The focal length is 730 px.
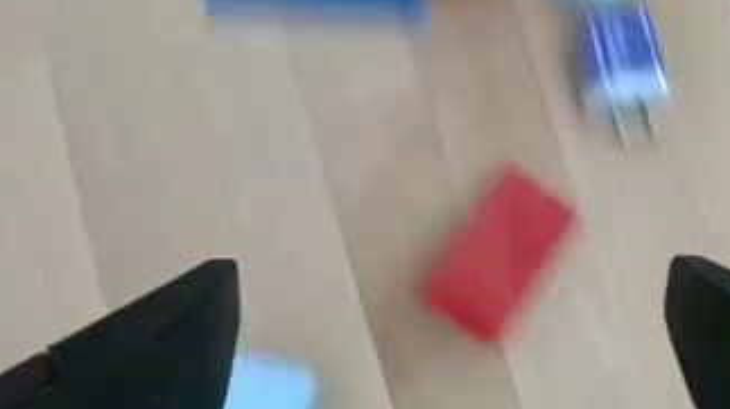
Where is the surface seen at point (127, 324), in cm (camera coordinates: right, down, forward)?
(-2.6, 1.3, 8.3)

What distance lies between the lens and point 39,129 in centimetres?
28.8

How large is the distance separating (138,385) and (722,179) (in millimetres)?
281

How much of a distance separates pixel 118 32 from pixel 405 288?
0.501 ft

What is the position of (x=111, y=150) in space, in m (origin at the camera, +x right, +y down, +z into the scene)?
(-0.098, -0.021, 0.289)

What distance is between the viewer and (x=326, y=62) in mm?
295

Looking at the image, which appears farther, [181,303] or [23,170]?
[23,170]

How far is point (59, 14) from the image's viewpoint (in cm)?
29.2

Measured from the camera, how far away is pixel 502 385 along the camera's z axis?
0.287 meters

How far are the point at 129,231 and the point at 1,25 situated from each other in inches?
3.83

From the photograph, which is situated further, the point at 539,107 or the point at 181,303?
the point at 539,107

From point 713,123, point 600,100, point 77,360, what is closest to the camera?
point 77,360

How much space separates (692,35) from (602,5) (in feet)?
0.169

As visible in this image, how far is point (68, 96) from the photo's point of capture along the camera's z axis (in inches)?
11.41

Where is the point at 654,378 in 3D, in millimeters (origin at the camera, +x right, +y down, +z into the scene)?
(115, 69, 290)

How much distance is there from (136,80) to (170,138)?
0.090 feet

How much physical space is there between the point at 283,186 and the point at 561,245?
11.0 centimetres

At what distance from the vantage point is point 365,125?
29.4cm

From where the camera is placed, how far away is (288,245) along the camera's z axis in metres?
0.288

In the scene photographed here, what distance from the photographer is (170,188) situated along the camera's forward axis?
0.946ft

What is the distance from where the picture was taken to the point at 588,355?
289 mm

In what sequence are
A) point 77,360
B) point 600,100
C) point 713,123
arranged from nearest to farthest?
point 77,360 → point 600,100 → point 713,123
